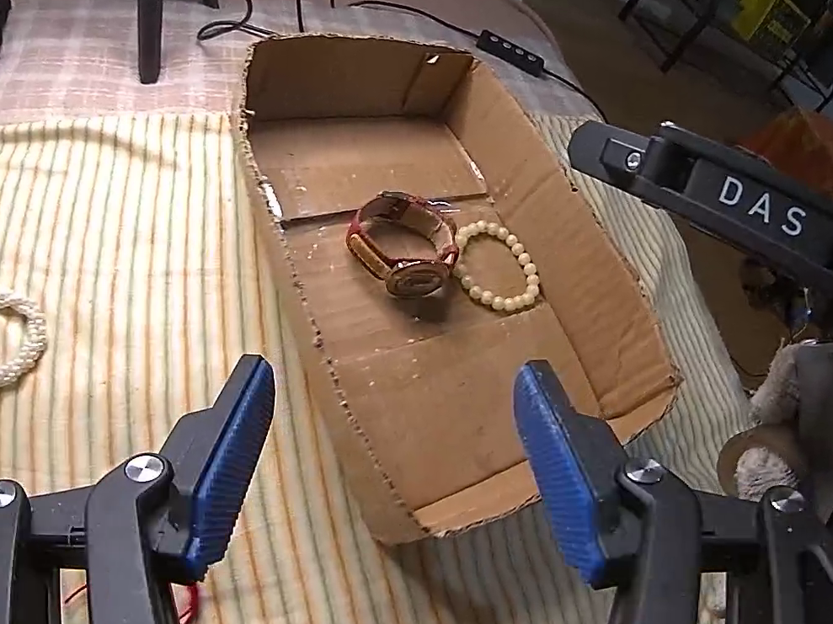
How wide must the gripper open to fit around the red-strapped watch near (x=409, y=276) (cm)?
6.1 cm
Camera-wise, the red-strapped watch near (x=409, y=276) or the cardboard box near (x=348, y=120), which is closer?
the red-strapped watch
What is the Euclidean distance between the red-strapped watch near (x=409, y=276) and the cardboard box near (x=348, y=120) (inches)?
5.1 in
